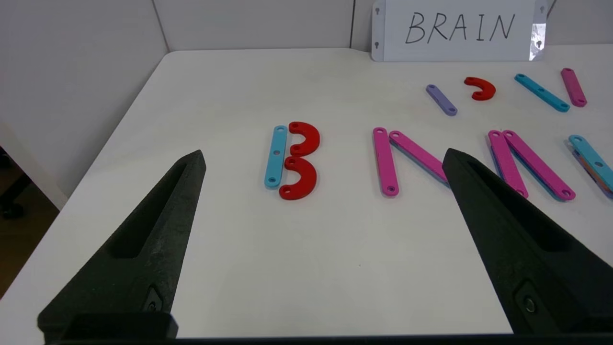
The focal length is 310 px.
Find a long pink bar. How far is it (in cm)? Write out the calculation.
Pixel: (562, 192)
Edge pixels: (503, 132), (570, 199)
Size in the image = √((570 − 503)² + (199 − 132)²) = 95 px
Physical size ≈ 11.8 cm
Distance = focal length × physical size ÷ size in the image = 310 × 11.8 ÷ 95 = 38.5 cm
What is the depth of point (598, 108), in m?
0.47
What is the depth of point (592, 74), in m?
0.54
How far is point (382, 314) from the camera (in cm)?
27.8
